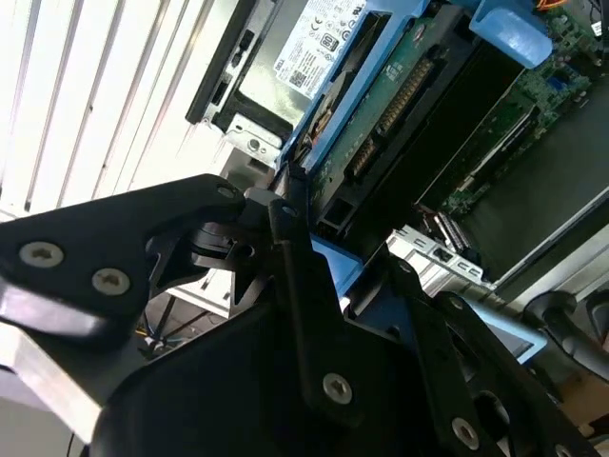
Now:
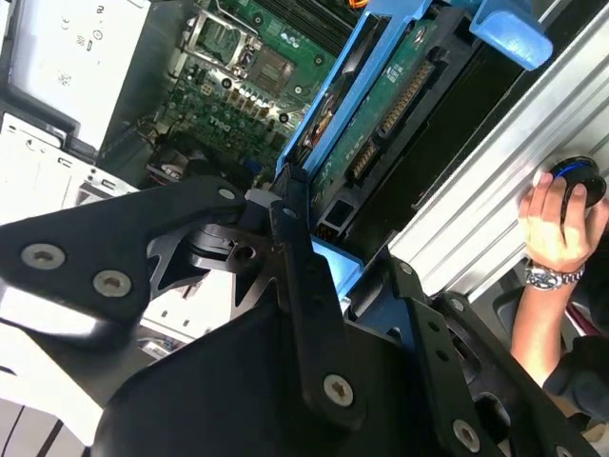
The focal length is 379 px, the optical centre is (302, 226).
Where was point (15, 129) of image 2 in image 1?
[241, 130]
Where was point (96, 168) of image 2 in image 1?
hidden
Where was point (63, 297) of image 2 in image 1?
on the gripper
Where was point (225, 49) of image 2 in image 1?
hidden
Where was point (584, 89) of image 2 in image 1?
out of view
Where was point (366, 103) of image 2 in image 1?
moved
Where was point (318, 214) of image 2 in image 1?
moved
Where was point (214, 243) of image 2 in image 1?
moved
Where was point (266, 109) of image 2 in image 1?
hidden
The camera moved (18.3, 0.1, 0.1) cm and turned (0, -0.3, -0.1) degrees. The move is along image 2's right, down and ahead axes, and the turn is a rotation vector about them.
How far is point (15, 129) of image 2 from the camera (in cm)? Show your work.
Same point in image 1: (241, 130)
Lens distortion: small
Corrected for the turn = (241, 130) rotated by (0, 0.3, 0.1) degrees = (243, 130)
Disparity in x = 243 − 15 = 228 px
Pixels from centre = 243 − 302 = -59 px
Depth = (focal length × move right − pixels from centre × move ahead) ÷ disparity = (379 × 18.3 − (-59) × 0.1) ÷ 228 = (6935.7 − (-5.9)) ÷ 228 = 6941.6 ÷ 228 = 30.4 cm
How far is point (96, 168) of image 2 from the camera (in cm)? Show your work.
Same point in image 1: hidden, so can't triangulate
Depth ≈ 31.6 cm
